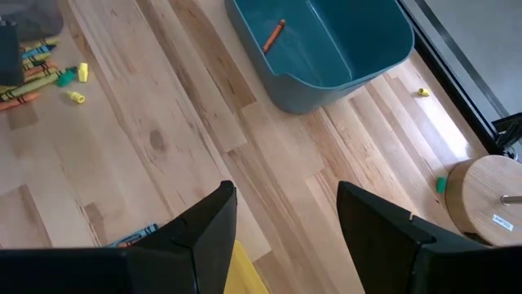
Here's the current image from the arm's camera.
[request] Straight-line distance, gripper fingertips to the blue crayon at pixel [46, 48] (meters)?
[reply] about 0.429 meters
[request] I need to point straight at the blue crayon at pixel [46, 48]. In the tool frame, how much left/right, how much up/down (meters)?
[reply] left by 0.313 meters / up by 0.056 meters
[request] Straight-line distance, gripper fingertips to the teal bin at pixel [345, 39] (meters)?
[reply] about 0.398 meters
